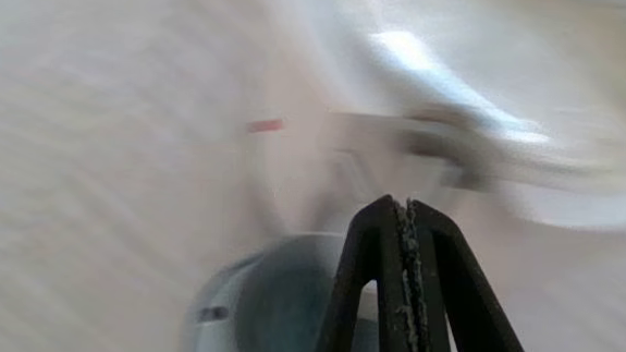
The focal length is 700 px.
(1) Does the camera see point column 429, row 95 at a greater distance than point column 91, row 36? Return a boolean.
Solution: False
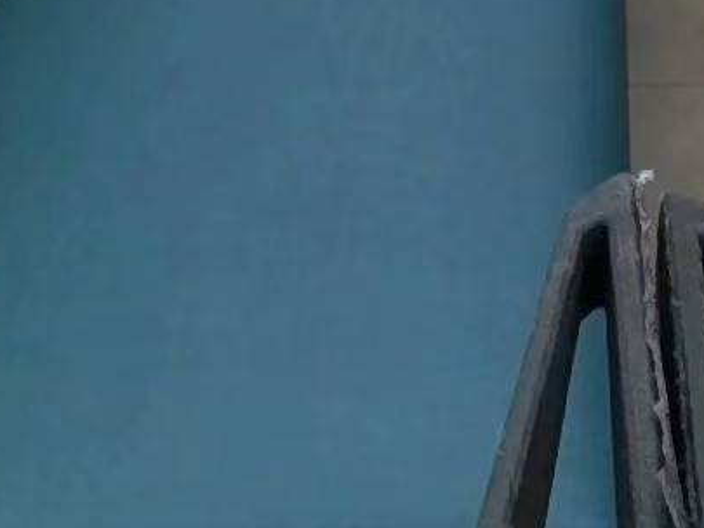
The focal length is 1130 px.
(2) Does the camera see point column 675, row 164 at a greater distance than point column 244, row 87? Return a boolean.
Solution: True
